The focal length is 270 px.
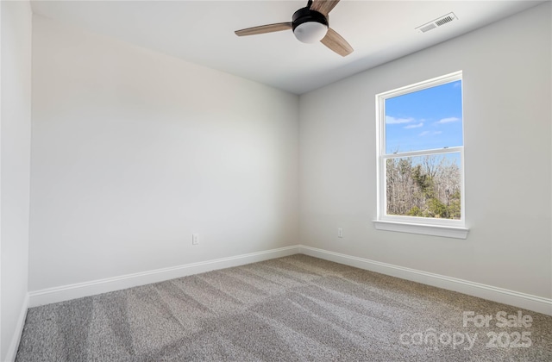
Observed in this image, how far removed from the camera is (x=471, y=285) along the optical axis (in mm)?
2539

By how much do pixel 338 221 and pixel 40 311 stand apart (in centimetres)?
317

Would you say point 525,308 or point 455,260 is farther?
point 455,260

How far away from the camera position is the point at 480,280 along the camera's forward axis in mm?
2488

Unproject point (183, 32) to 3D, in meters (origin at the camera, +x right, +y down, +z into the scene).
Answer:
(-0.87, -1.40, 2.57)

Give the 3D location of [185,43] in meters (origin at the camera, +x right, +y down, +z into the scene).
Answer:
(-0.91, -1.40, 2.77)

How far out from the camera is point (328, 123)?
388 cm

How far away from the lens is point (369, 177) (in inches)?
133

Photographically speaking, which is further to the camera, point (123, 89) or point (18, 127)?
point (123, 89)

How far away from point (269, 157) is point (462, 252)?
2.54 metres

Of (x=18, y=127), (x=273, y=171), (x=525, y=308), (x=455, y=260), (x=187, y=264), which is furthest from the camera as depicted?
(x=273, y=171)

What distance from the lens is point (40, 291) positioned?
7.51 feet

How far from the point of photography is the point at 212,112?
3391mm

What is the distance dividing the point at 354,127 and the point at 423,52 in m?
1.09

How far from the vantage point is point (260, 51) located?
2939mm

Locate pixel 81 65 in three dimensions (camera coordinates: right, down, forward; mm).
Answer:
(-1803, -1076, 2527)

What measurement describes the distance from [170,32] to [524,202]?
3.45 meters

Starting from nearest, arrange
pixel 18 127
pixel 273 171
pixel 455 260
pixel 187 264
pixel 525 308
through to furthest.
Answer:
pixel 18 127, pixel 525 308, pixel 455 260, pixel 187 264, pixel 273 171

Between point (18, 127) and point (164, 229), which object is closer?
point (18, 127)

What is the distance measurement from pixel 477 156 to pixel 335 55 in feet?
5.70

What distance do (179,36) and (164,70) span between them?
50cm

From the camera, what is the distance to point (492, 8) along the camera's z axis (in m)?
2.22

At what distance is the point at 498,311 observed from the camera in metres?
2.21
